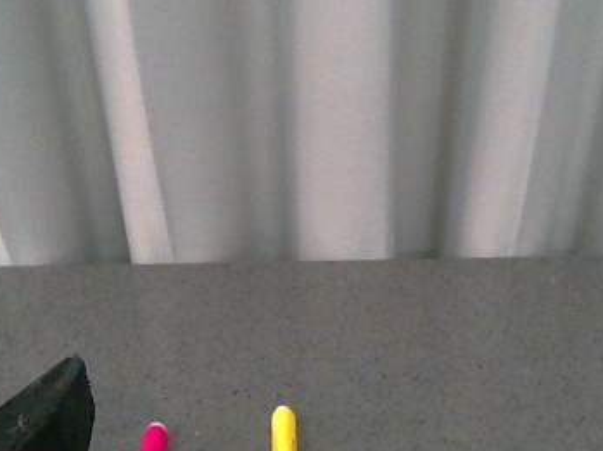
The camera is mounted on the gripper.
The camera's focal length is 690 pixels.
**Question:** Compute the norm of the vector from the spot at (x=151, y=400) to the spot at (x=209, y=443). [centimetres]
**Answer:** Approx. 6.3 cm.

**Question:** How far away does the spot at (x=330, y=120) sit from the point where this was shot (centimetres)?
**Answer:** Approx. 59.1 cm.

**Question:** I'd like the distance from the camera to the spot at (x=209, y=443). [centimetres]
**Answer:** Approx. 45.4 cm.

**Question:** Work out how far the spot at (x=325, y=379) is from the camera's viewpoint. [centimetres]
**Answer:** Approx. 50.8 cm.

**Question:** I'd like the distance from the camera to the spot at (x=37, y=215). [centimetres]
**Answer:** Approx. 64.5 cm.

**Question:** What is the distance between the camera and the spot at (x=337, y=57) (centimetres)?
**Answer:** Approx. 56.0 cm.

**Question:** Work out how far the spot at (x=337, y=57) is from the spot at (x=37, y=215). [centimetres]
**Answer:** Approx. 31.7 cm.

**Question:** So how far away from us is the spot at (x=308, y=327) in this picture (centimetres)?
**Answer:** Approx. 56.4 cm.

